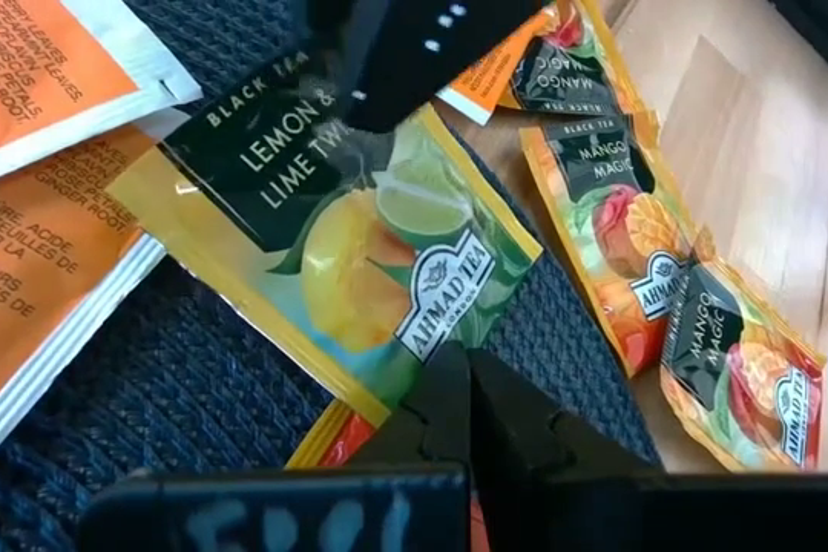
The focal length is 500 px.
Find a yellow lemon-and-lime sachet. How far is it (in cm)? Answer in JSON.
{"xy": [345, 227], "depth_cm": 9.7}
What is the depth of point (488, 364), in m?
0.096
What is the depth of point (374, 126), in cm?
8.6
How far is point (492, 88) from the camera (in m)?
0.133
